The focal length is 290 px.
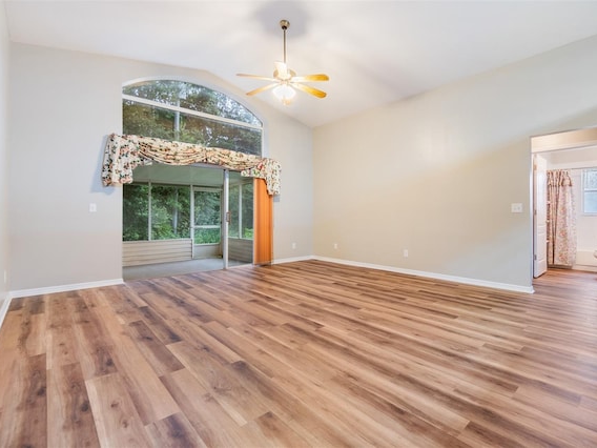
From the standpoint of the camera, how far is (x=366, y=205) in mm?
5966

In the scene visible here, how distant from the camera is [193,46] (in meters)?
4.60

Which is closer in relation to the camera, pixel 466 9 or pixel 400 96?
pixel 466 9

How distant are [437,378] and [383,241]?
3922mm

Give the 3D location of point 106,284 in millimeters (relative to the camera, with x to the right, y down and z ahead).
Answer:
(-2907, 919, 4560)

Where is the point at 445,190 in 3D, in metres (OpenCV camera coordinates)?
(2.41, -0.54, 4.76)

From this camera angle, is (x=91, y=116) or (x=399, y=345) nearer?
(x=399, y=345)

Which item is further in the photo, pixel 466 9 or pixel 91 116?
pixel 91 116

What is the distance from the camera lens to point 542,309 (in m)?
3.22

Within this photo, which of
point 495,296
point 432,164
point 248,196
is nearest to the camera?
point 495,296

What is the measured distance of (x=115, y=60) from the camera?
4641mm

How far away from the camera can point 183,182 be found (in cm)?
829

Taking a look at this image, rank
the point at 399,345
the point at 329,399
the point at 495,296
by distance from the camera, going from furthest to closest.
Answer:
the point at 495,296, the point at 399,345, the point at 329,399

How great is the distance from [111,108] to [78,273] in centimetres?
251

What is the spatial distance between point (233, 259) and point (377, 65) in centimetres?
469

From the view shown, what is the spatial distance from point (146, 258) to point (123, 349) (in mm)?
5756

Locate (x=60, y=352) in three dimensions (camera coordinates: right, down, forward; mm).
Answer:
(-1823, 988, 2314)

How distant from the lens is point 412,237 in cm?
520

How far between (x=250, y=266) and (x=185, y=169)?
369cm

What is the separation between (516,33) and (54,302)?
6.49 metres

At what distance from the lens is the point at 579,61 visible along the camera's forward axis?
349 cm

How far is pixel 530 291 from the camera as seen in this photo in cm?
394

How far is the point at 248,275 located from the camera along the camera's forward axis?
531cm
